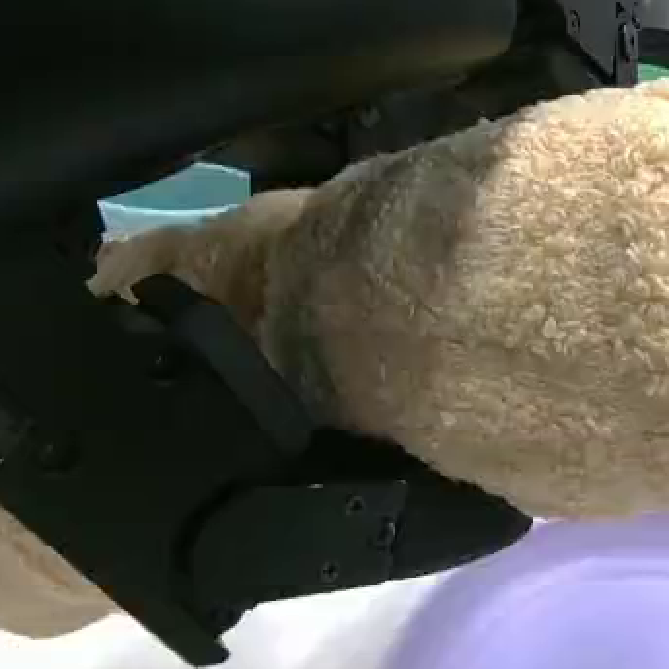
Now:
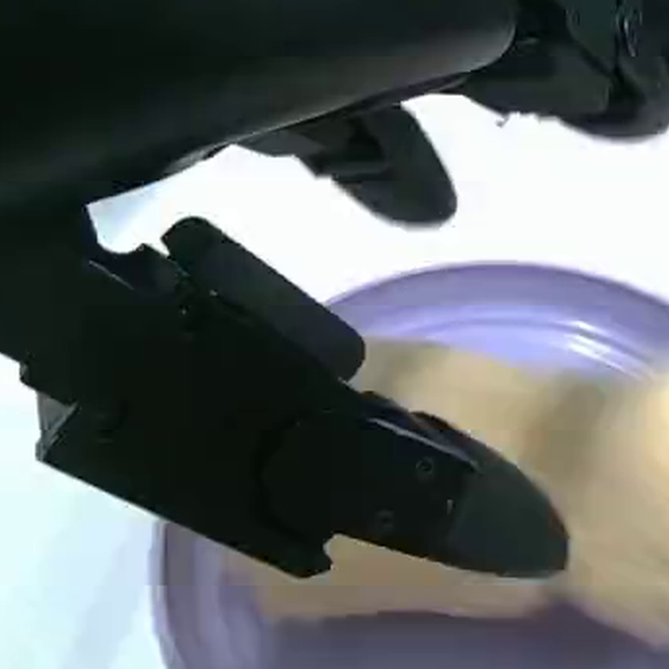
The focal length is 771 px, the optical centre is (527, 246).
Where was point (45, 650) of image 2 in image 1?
out of view
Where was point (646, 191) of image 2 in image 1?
out of view
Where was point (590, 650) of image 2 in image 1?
out of view
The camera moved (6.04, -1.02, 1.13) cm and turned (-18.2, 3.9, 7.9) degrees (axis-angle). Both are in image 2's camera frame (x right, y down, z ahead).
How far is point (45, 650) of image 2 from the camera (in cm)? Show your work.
Same point in image 1: out of view, so can't triangulate
Estimated depth ≈ 20.7 cm
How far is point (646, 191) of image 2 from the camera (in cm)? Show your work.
Same point in image 1: out of view, so can't triangulate
Estimated depth ≈ 40.4 cm
